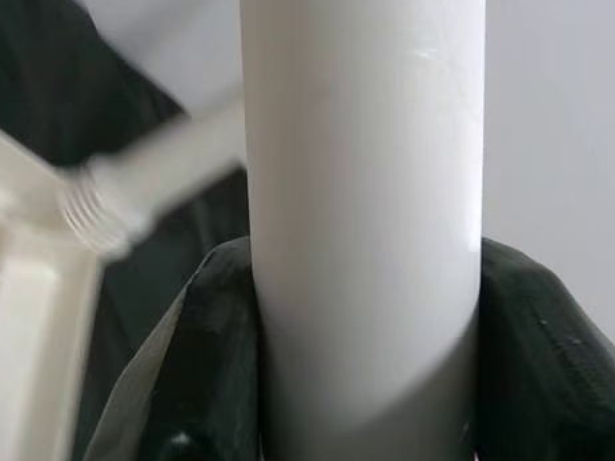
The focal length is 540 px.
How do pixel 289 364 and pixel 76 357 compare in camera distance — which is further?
pixel 76 357

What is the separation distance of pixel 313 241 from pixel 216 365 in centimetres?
1.8

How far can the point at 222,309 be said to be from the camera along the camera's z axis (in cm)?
6.7

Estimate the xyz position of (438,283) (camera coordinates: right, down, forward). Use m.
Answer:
(0.016, 0.006, 0.066)

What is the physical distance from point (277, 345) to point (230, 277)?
1.1cm

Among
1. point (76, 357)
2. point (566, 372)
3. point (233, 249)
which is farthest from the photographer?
point (76, 357)

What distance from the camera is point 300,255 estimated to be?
67mm

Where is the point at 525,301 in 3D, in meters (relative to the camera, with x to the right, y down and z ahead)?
(0.026, 0.009, 0.066)

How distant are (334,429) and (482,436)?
0.80 inches

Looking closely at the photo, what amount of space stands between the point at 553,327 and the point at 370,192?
0.085 feet

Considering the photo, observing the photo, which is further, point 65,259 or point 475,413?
point 65,259

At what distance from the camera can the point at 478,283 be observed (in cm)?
7.1

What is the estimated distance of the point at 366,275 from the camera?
0.06 m

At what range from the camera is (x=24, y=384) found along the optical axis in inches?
10.69

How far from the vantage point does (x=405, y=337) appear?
6.5 cm

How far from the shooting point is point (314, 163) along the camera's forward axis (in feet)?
0.21

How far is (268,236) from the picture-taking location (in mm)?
70

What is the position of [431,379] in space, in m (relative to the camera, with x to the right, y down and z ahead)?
(0.015, 0.018, 0.067)

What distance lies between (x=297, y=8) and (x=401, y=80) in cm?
1.5

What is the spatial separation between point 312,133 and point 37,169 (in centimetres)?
31.2

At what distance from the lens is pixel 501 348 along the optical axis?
0.218 feet

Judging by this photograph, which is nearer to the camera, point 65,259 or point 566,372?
point 566,372

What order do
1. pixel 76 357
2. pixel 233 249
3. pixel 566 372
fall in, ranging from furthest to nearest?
pixel 76 357
pixel 233 249
pixel 566 372
